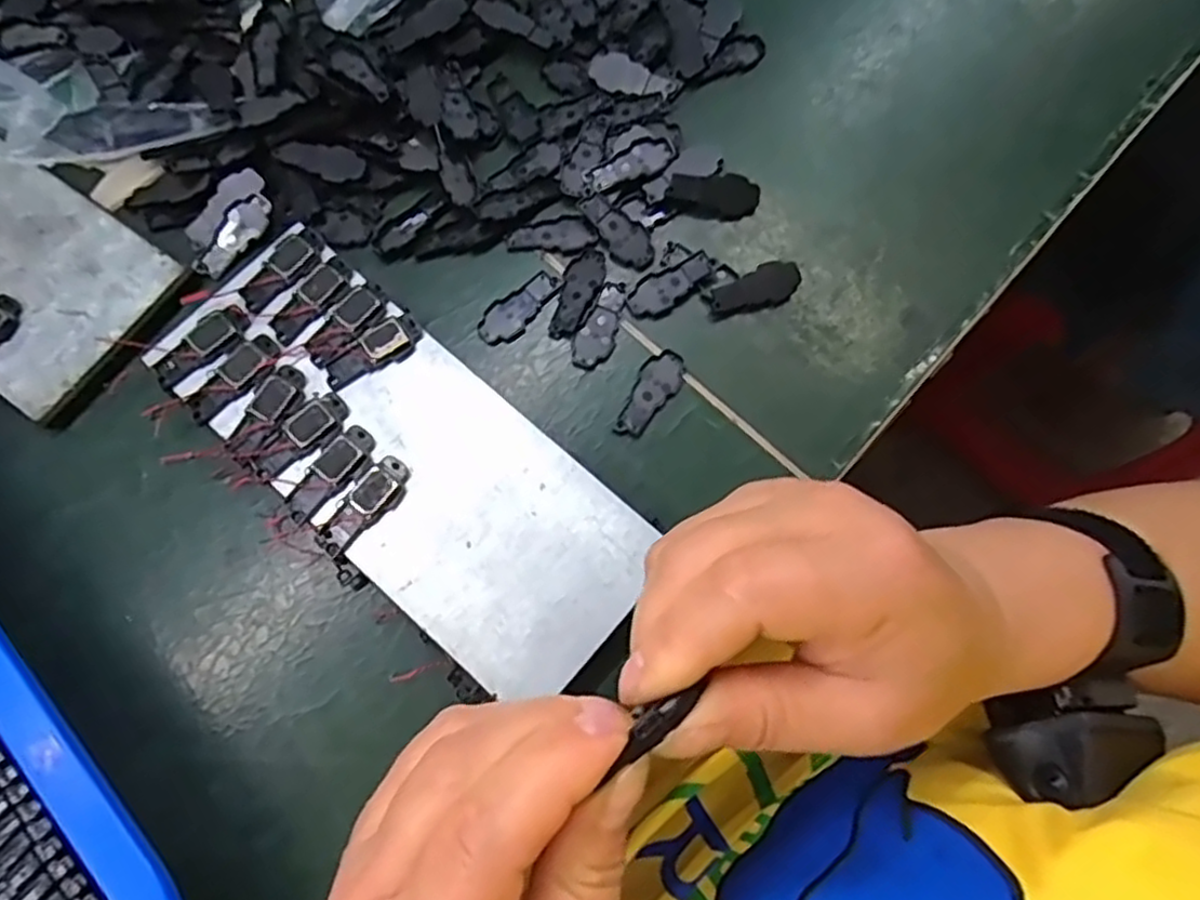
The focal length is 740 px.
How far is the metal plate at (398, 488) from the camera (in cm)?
26.7
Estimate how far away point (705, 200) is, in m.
0.309
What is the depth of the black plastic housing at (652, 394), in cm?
29.2
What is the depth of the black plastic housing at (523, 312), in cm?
30.0
